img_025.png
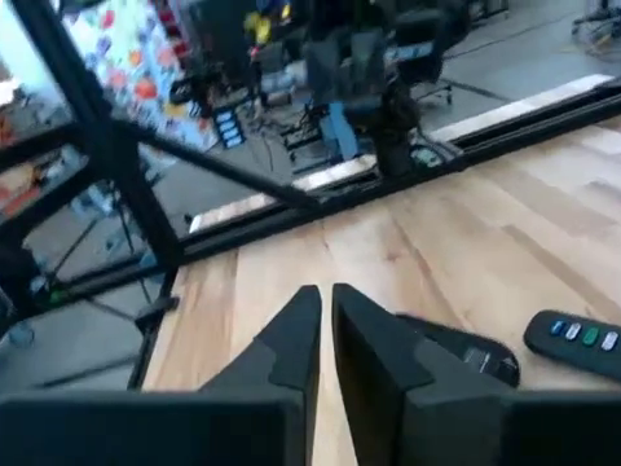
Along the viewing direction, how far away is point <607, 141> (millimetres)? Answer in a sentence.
Point <607, 141> lies at roughly 539 mm from the camera.

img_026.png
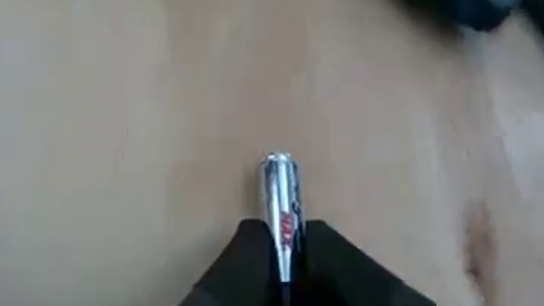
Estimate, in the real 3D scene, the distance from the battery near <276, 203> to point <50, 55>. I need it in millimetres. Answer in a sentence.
In the real scene, the battery near <276, 203> and point <50, 55> are separated by 57 mm, point to point.

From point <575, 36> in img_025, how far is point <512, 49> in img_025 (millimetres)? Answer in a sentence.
The straight-line distance between point <575, 36> in img_025 and point <512, 49> in img_025 is 475 mm.

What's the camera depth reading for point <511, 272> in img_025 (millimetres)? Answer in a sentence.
Measured from the camera, point <511, 272> in img_025 is 395 mm away.

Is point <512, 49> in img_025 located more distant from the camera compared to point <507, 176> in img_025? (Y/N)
Y

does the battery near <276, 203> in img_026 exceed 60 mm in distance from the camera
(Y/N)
Y

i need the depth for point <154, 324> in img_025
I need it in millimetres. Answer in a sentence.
Along the camera's viewing axis, point <154, 324> in img_025 is 513 mm out.

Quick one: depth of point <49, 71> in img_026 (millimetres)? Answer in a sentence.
Along the camera's viewing axis, point <49, 71> in img_026 is 98 mm out.

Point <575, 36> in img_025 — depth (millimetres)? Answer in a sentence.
The distance between the lens and point <575, 36> in img_025 is 3440 mm.

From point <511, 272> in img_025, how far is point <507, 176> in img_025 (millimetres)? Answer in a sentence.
Between point <511, 272> in img_025 and point <507, 176> in img_025, the distance is 197 mm.

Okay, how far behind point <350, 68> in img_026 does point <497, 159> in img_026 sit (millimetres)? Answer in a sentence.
The offset in depth of point <497, 159> in img_026 relative to point <350, 68> in img_026 is 25 mm.

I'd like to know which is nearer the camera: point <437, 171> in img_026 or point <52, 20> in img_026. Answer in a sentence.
Between point <437, 171> in img_026 and point <52, 20> in img_026, the one closer to the camera is point <52, 20> in img_026.

